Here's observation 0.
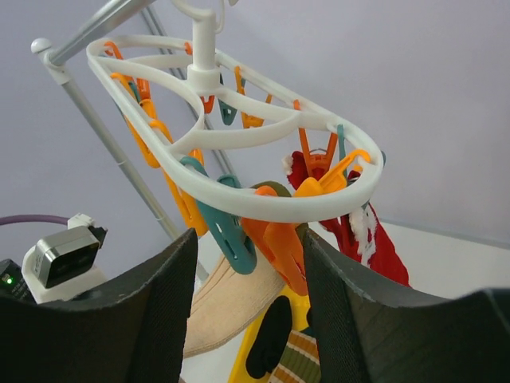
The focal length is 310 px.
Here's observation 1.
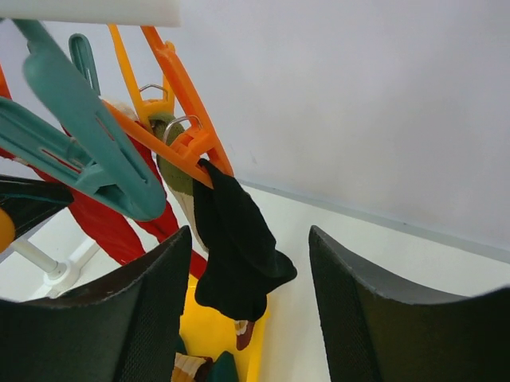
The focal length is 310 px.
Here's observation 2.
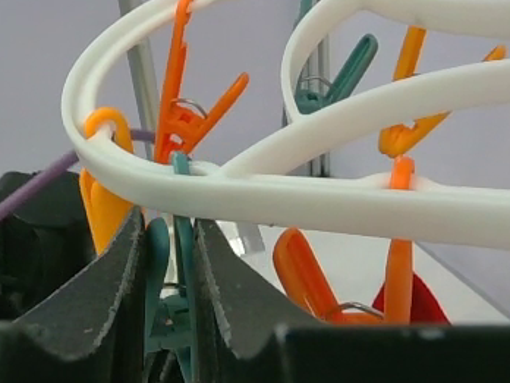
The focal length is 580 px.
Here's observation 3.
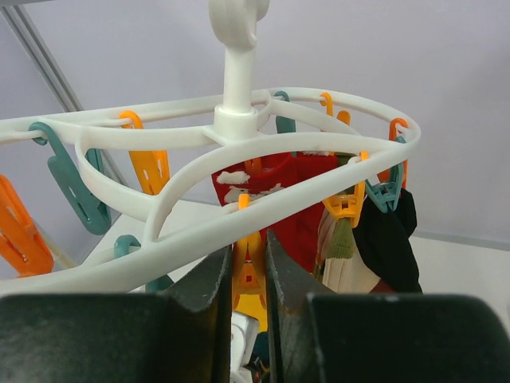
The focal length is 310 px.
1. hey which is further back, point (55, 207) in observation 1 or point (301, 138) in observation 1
point (301, 138) in observation 1
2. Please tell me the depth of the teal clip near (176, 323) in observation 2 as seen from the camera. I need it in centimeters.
14.6 centimetres
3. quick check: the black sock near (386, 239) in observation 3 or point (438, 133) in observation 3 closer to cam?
the black sock near (386, 239) in observation 3
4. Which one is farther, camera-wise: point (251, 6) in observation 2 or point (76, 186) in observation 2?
point (251, 6) in observation 2
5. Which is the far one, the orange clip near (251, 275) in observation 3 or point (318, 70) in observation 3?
point (318, 70) in observation 3
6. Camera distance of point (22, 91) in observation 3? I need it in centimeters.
65.2 centimetres
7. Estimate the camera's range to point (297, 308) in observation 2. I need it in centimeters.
8.7 centimetres
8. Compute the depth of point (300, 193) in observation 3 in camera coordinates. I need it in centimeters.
12.5 centimetres
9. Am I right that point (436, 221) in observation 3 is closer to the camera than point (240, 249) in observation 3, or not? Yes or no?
no
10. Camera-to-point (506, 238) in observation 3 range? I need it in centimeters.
63.8 centimetres
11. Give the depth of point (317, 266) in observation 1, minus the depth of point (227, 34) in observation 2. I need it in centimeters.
-71.2 centimetres
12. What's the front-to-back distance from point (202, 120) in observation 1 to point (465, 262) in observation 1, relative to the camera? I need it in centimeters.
30.3 centimetres
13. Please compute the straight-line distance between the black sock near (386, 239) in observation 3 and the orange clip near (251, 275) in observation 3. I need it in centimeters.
16.6 centimetres
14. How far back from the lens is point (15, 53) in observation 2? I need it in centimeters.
70.8 centimetres
